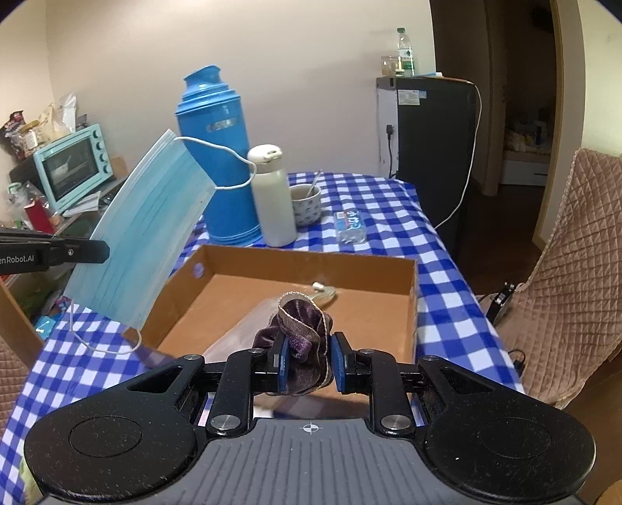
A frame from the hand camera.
Input: Which side of the mask, right or left in the image, would need padding to protect it from a sideways knock against the purple velvet scrunchie?
Output: right
Input: Along the image's horizontal, which way should someone push the mask to move it toward the tissue pack, right or left?
Output: right
Input: Say the open cardboard box near (413, 296) is blown rightward. Does it drift toward the middle or the edge of the image?
Output: the edge
Input: With equal real widths, which would appear wider in the image: the mask or the tissue pack?
Output: the mask
Input: Which statement about distance from the camera is false: the tissue pack is nearer or the purple velvet scrunchie is nearer?
Output: the tissue pack is nearer
